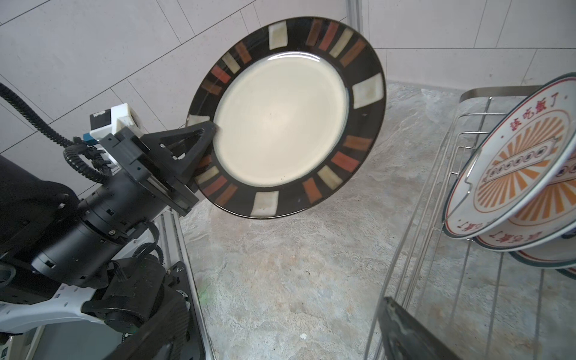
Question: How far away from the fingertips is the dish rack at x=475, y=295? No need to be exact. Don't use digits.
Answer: twenty-nine centimetres

